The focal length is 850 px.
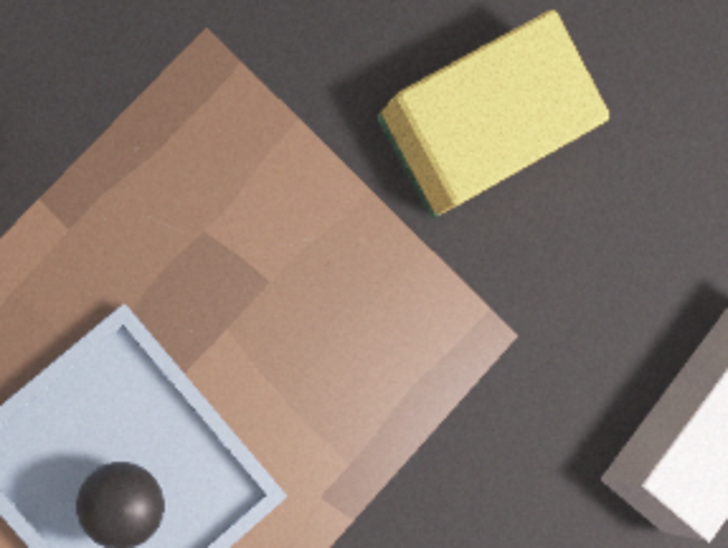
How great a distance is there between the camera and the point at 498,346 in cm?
44.7

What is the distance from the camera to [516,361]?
17.69 inches

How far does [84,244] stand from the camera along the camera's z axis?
1.287 feet

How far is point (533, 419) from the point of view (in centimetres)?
44.7

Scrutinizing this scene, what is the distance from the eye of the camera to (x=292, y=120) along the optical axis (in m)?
0.43

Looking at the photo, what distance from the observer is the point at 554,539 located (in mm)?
441

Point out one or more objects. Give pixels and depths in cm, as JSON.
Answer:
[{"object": "block", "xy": [726, 414], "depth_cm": 43.8}, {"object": "sponge", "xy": [493, 112], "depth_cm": 42.9}, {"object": "tray", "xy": [102, 422], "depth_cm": 37.9}, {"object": "ball", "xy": [120, 506], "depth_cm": 33.8}]
